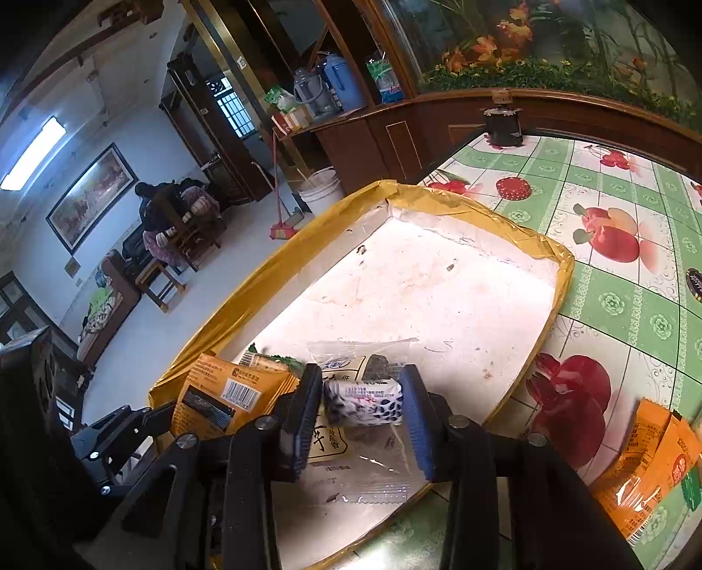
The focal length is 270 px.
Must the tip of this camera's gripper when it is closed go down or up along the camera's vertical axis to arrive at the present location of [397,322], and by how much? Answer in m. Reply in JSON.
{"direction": "up", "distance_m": 0.022}

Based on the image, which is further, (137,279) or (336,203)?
(137,279)

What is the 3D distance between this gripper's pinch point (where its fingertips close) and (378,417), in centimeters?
2.5

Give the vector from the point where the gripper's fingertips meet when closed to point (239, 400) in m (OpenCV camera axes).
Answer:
(-0.070, 0.021, 0.009)

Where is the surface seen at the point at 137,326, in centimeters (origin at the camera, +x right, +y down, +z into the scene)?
(-278.3, 30.6, 254.8)

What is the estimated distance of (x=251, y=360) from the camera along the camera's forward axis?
0.186m

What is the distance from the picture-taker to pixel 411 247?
8.93 inches

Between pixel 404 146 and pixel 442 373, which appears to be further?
pixel 404 146

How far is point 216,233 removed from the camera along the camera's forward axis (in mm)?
3031

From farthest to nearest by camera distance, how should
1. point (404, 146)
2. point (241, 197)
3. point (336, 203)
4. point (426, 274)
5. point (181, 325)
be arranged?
1. point (241, 197)
2. point (181, 325)
3. point (404, 146)
4. point (336, 203)
5. point (426, 274)

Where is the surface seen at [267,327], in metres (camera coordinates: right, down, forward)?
(-0.080, 0.023, 0.229)

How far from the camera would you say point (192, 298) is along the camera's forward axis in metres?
2.208

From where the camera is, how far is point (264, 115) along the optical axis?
156.7cm

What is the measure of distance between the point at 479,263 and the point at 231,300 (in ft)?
0.647

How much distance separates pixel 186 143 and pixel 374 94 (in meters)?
3.923

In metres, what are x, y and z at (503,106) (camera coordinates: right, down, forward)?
(0.217, -0.294, 0.281)

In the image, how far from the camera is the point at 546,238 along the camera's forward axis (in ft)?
0.461

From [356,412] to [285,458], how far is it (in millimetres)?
50

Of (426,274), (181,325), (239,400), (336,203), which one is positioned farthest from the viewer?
(181,325)

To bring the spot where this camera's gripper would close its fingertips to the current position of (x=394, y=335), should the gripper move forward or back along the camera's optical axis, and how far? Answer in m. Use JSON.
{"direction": "forward", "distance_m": 0.053}

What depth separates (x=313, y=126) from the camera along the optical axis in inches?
51.12

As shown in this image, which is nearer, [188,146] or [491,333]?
[491,333]

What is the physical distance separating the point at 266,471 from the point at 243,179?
3761mm

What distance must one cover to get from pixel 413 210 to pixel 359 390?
0.566ft

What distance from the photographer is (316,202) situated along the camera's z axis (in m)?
1.709

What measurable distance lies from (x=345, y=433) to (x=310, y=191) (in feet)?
5.831

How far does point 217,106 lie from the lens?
2398 mm
